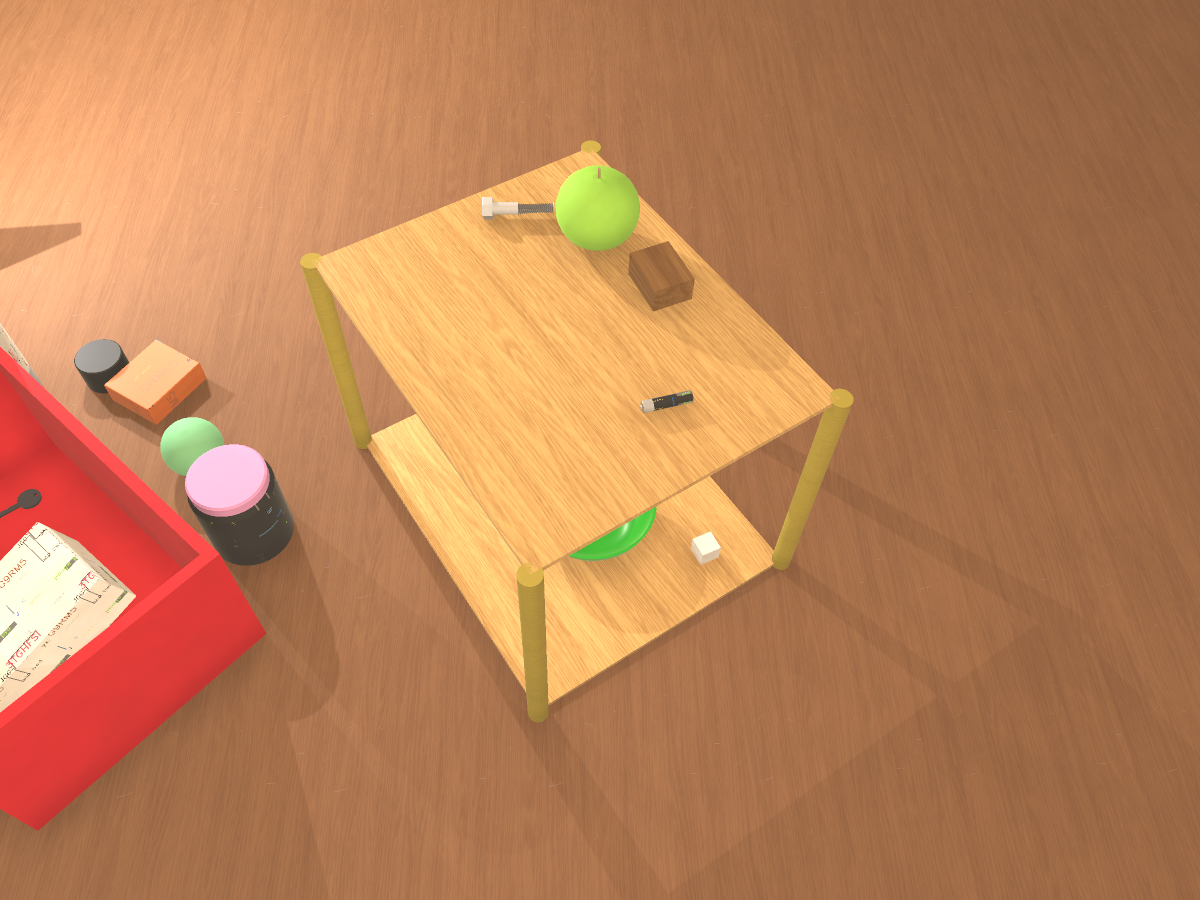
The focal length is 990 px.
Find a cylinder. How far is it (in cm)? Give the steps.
Location: (100, 363)
Opposite edges: (82, 377), (122, 351)
Apparent size = √((122 − 82)² + (377 − 351)²) = 48 px
Actual size ≈ 5.3 cm
Distance = focal length × actual size / apparent size = 990 × 5.3 / 48 = 109.3 cm
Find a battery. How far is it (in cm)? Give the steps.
Location: (666, 401)
Opposite edges: (640, 407), (692, 396)
Apparent size = √((692 − 640)² + (407 − 396)²) = 53 px
Actual size ≈ 4.5 cm
Distance = focal length × actual size / apparent size = 990 × 4.5 / 53 = 84.1 cm
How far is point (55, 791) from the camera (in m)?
0.894
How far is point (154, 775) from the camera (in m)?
0.939
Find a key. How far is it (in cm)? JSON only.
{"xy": [25, 501], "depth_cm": 109.8}
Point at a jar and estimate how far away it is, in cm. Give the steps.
Location: (239, 504)
Opposite edges: (211, 449), (267, 560)
Apparent size = √((267 − 211)² + (560 − 449)²) = 124 px
Actual size ≈ 13.2 cm
Distance = focal length × actual size / apparent size = 990 × 13.2 / 124 = 105.4 cm
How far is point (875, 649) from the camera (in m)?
1.034
